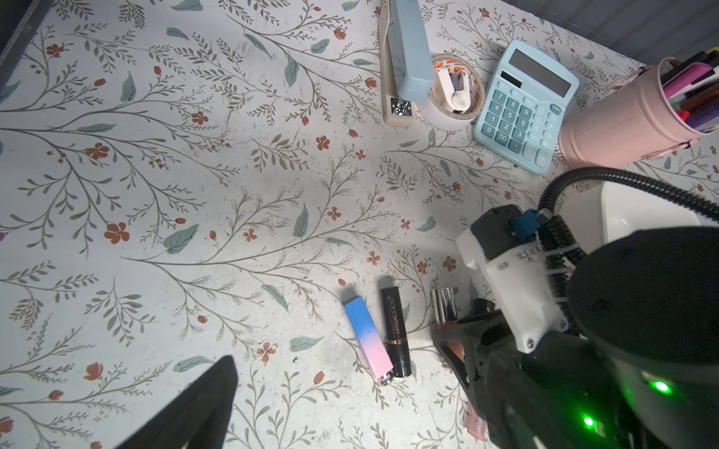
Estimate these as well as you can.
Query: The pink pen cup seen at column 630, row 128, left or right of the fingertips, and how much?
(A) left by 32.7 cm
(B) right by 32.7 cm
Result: B
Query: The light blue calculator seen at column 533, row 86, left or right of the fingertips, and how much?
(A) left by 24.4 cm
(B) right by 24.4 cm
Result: B
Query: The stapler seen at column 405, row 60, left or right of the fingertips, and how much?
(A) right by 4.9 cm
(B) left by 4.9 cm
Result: A
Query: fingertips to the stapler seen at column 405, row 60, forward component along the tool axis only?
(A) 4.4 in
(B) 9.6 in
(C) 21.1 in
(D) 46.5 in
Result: B
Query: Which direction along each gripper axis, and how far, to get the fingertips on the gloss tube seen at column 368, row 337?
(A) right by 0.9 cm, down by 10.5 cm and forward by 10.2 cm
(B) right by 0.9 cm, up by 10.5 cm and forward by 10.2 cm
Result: A
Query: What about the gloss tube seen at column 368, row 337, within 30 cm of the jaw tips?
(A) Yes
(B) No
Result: A
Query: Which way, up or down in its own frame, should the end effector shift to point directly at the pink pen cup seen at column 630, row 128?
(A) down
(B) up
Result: B
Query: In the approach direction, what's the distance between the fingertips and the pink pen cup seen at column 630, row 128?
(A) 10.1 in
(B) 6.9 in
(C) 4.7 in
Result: A
